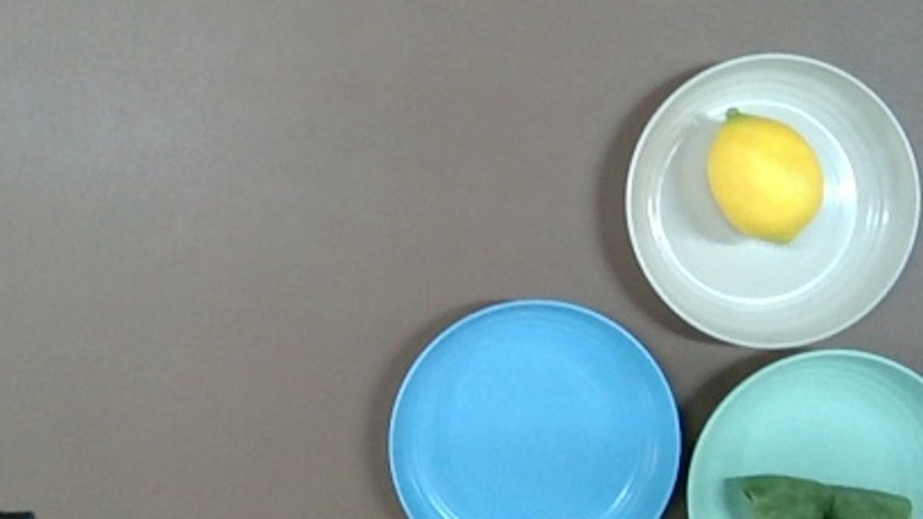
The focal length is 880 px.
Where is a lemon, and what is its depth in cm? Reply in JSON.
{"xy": [763, 168], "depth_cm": 55.4}
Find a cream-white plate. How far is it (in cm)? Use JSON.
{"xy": [754, 292], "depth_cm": 60.4}
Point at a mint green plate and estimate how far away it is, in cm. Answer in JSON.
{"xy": [833, 416], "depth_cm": 60.6}
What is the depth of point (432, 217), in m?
0.618
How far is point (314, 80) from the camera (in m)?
0.617
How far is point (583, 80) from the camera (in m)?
0.613
